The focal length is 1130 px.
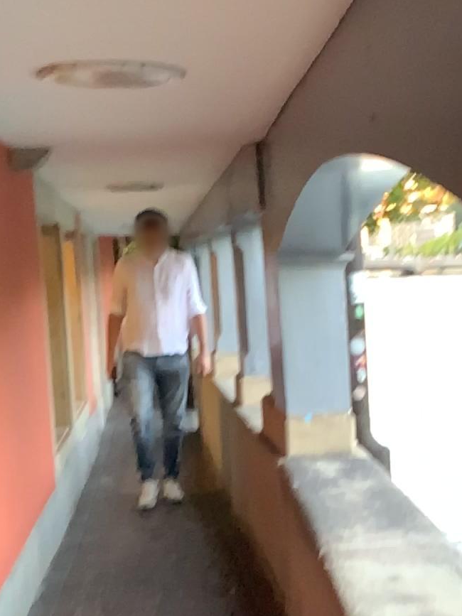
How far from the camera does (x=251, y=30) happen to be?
8.72 feet

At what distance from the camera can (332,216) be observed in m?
4.18

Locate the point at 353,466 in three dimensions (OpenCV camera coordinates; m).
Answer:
(0.45, 0.59, 4.14)

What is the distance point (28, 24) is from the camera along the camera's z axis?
262cm

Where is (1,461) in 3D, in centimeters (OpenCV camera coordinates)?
(-87, 58, 431)

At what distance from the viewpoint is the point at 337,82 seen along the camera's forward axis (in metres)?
2.80

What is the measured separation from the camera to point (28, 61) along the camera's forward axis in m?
3.09

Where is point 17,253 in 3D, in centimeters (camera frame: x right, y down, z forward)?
(-88, -22, 480)

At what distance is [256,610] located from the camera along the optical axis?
4.59 meters

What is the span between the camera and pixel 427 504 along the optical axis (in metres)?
3.42

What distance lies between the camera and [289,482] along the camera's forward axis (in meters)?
4.21

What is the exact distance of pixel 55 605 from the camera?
4.71 meters
